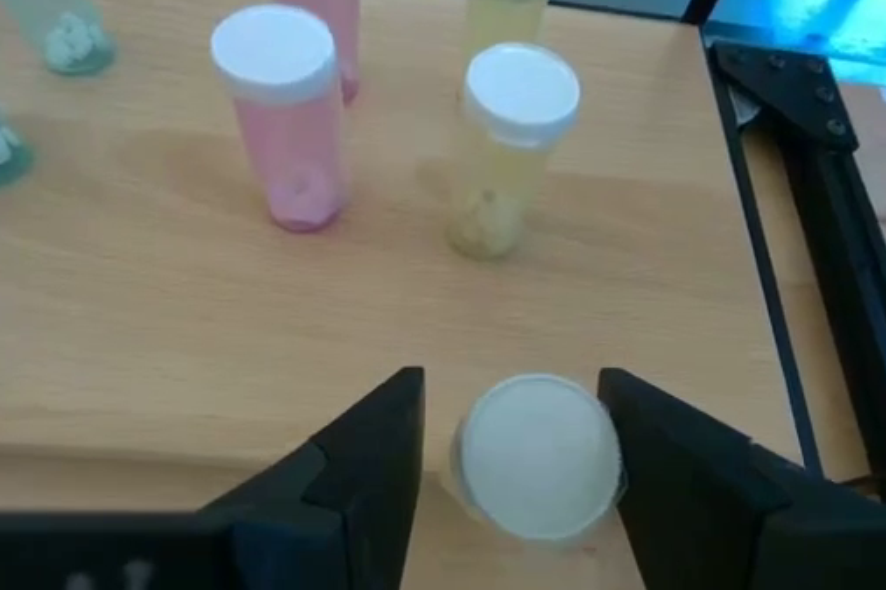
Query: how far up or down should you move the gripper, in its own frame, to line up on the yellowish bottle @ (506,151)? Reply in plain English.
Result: Shift 3.9 cm up.
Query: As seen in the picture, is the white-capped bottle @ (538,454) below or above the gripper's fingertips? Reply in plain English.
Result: In the picture, the white-capped bottle @ (538,454) is below the gripper's fingertips.
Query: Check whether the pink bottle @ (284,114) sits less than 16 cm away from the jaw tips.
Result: Yes
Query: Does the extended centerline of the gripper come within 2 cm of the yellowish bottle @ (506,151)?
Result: No
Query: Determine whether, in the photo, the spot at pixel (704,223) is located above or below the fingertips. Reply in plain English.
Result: In the photo, the spot at pixel (704,223) is above the fingertips.
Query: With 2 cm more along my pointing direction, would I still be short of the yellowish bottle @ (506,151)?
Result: Yes
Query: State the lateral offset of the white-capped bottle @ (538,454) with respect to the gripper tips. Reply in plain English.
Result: Around 0.1 cm to the right.
